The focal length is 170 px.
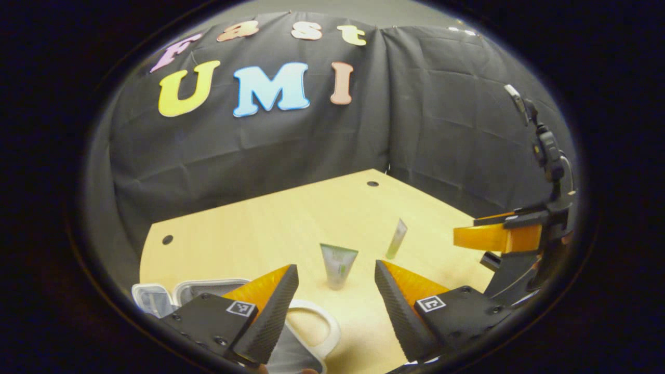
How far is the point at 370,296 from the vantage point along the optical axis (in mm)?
260

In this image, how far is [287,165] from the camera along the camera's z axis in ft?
2.527

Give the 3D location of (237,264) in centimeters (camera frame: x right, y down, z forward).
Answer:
(-22.8, 20.6, 30.8)

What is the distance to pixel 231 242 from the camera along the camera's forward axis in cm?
36.8

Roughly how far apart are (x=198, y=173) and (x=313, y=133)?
602mm

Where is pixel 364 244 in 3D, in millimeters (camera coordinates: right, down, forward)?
(82, 164, 395)

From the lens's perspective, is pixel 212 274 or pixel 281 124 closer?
pixel 212 274

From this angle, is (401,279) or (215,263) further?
(215,263)

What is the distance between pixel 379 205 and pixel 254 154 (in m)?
0.587

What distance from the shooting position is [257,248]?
363mm

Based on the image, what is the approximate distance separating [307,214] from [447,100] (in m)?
0.944

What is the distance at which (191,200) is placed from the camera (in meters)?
0.576

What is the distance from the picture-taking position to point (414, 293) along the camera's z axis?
6.9 cm

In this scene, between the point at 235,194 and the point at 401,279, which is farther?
the point at 235,194

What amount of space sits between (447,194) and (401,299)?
2.958 feet

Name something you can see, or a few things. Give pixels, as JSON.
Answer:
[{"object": "upright tube", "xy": [338, 265]}, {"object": "suitcase", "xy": [209, 288]}]

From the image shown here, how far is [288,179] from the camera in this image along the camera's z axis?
0.795m

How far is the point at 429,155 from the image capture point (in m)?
0.787
